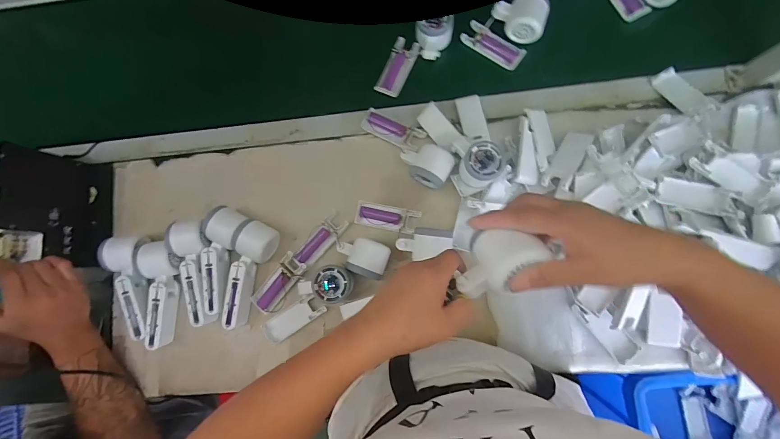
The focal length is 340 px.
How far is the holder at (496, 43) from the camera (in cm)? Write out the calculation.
Opposite edges: (461, 33), (516, 68)
Physical size ≈ 11.0 cm
Apparent size = √((516 − 461)² + (68 − 33)²) = 65 px
Distance from the camera = focal length × physical size ÷ apparent size = 340 × 11.0 ÷ 65 = 57.5 cm
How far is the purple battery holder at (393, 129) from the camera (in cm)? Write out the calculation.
Opposite edges: (366, 113), (424, 138)
Physical size ≈ 10.6 cm
Apparent size = √((424 − 366)² + (138 − 113)²) = 63 px
Distance from the camera = focal length × physical size ÷ apparent size = 340 × 10.6 ÷ 63 = 57.2 cm
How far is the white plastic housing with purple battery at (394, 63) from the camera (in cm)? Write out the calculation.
Opposite edges: (415, 42), (390, 96)
Physical size ≈ 10.4 cm
Apparent size = √((415 − 390)² + (96 − 42)²) = 60 px
Distance from the camera = focal length × physical size ÷ apparent size = 340 × 10.4 ÷ 60 = 58.9 cm
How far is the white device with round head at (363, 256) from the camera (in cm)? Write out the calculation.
Opposite edges: (336, 245), (387, 264)
Physical size ≈ 8.5 cm
Apparent size = √((387 − 336)² + (264 − 245)²) = 54 px
Distance from the camera = focal length × physical size ÷ apparent size = 340 × 8.5 ÷ 54 = 53.5 cm
